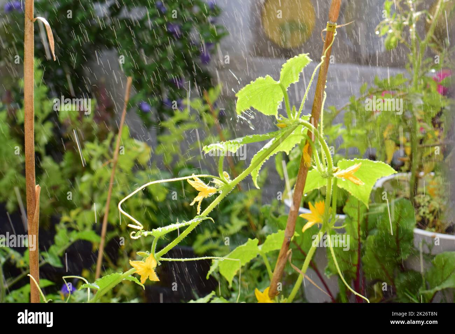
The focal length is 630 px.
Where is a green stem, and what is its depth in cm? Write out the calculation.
Location: (226, 191)
Edge pixels: (157, 259), (296, 124)
Span in pixels = √((296 − 157)² + (259 − 124)²) = 194 px
True span ≈ 27.6 cm
Depth = focal length × true span / span in pixels = 630 × 27.6 / 194 = 89.6 cm
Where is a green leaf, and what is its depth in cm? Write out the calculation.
Location: (389, 243)
Edge pixels: (374, 278), (405, 199)
Span in pixels = √((405 − 374)² + (278 − 199)²) = 85 px
True span ≈ 17.3 cm
Depth = focal length × true span / span in pixels = 630 × 17.3 / 85 = 128.2 cm
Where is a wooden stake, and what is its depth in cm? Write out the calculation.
Location: (111, 181)
Edge pixels: (96, 278), (130, 76)
Span in pixels = √((130 − 96)² + (278 − 76)²) = 205 px
True span ≈ 46.0 cm
Depth = focal length × true span / span in pixels = 630 × 46.0 / 205 = 141.4 cm
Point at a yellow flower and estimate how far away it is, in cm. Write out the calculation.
Location: (202, 191)
Edge pixels: (200, 179), (200, 212)
Span in pixels = 212 − 179 = 33 px
True span ≈ 4.7 cm
Depth = focal length × true span / span in pixels = 630 × 4.7 / 33 = 89.7 cm
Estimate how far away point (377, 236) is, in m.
1.26
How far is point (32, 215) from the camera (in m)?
0.83
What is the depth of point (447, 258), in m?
1.22
